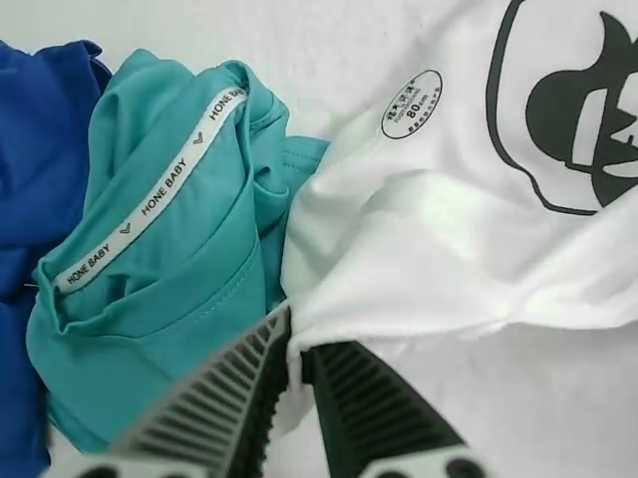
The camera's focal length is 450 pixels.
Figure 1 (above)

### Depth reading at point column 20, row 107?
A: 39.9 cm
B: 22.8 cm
B

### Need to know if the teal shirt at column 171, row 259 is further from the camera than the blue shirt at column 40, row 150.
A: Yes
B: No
B

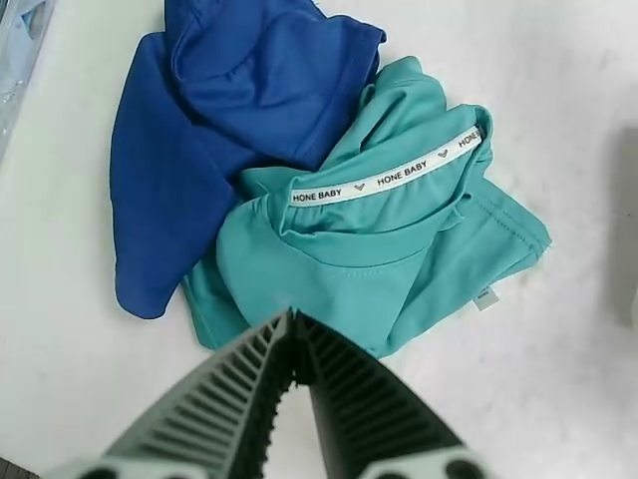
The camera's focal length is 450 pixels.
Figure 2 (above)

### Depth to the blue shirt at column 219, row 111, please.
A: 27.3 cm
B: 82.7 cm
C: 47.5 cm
A

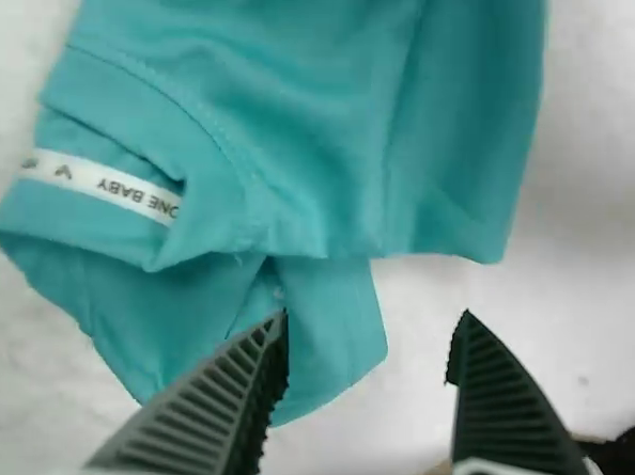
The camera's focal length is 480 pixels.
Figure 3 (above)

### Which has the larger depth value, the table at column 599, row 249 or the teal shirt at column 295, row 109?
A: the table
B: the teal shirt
A

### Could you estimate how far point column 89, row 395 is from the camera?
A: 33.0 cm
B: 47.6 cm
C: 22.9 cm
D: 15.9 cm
C

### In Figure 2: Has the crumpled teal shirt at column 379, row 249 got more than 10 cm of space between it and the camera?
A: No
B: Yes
B

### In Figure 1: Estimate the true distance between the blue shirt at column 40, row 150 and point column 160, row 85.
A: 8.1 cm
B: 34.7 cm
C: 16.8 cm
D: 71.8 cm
A

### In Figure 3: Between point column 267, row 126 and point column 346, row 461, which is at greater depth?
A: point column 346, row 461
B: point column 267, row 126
A

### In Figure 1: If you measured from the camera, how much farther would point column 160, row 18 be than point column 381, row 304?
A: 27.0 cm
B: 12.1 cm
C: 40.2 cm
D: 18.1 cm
B

